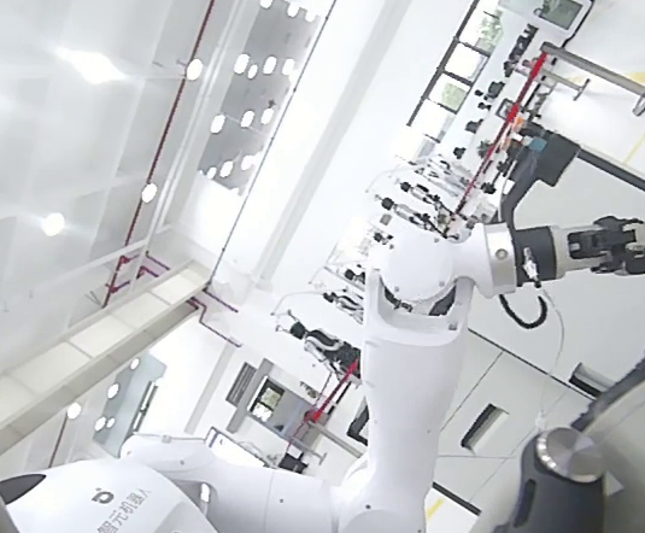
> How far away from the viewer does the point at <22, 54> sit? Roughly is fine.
12 feet
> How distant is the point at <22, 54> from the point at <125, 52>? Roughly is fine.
3 feet
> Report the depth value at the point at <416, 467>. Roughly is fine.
2 feet
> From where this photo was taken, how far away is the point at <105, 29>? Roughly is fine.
14 feet
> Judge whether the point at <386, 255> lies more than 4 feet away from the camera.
no
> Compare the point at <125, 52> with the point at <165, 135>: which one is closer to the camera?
the point at <125, 52>
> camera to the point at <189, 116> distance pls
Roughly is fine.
18 feet
